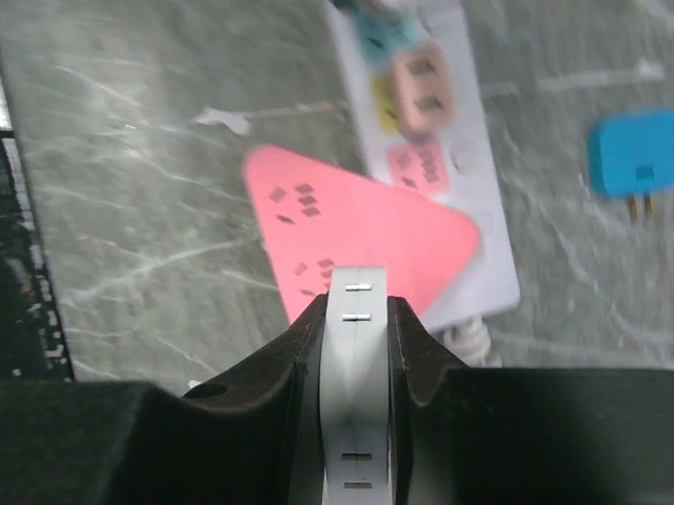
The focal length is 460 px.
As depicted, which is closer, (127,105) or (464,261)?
(464,261)

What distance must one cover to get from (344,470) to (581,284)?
281mm

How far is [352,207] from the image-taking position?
9.83 inches

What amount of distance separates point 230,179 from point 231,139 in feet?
0.08

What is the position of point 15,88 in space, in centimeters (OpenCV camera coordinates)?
(-18.9, -9.7, 28.7)

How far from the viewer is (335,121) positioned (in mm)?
299

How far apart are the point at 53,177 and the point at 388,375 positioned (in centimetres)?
27.2

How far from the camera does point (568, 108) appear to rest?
307 mm

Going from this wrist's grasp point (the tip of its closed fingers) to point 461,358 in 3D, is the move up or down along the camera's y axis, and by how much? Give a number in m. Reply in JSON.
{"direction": "down", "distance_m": 0.058}

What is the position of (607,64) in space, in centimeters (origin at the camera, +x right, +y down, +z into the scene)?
(19.1, -13.3, 30.4)

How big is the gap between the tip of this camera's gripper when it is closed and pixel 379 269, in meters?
0.02

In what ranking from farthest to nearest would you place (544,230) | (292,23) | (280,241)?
1. (544,230)
2. (292,23)
3. (280,241)

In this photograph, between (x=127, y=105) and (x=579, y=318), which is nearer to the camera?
(x=127, y=105)

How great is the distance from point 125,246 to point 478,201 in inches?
8.86

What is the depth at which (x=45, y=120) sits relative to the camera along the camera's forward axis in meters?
0.29

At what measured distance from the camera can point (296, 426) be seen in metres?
0.09

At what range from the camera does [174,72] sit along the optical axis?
0.950ft

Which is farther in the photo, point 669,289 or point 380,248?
point 669,289

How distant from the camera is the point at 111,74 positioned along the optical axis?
0.29 m

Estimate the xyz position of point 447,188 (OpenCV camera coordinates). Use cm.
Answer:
(6.8, -3.9, 27.7)

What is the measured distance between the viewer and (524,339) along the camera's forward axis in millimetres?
329

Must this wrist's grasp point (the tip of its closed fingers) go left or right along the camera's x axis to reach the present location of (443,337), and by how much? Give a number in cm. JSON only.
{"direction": "right", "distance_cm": 6.5}

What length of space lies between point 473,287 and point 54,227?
265mm

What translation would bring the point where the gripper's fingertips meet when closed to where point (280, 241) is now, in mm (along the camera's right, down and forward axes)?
(-39, -24, 101)

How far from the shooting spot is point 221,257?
307 mm

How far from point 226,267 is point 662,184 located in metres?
0.31

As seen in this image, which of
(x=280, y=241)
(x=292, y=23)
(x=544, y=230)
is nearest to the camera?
(x=280, y=241)
